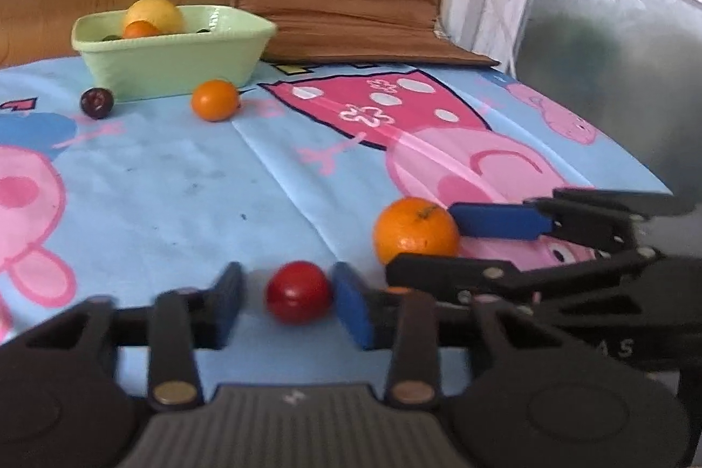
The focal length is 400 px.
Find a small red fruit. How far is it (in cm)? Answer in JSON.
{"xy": [299, 292], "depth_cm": 14.3}
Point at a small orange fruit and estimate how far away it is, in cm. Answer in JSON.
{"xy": [215, 100], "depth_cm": 27.3}
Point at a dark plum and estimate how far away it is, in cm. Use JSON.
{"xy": [96, 102], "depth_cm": 26.3}
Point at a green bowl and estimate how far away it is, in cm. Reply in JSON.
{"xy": [176, 62], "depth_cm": 29.3}
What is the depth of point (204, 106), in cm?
27.2
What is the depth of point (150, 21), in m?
0.34
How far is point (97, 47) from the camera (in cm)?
25.5
